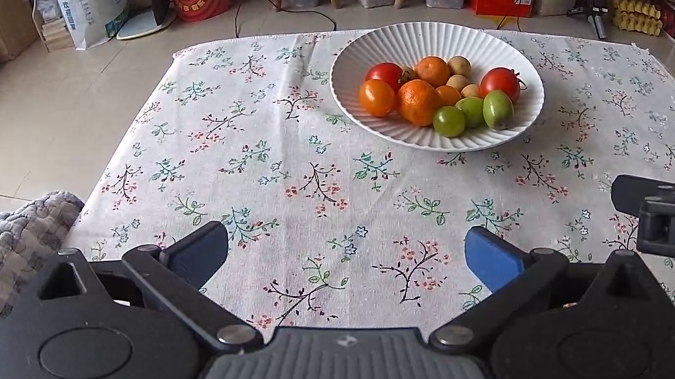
Is the large red tomato near (x=500, y=78)'s pixel x-coordinate greater than half the image width?
A: no
B: yes
B
Which direction, right or left, would a camera pan that heads away from the green fruit near (x=450, y=121)?
A: right
B: left
B
Does the large red tomato near (x=500, y=78) appear somewhere other than left of the photo's centre?
A: no
B: yes
B
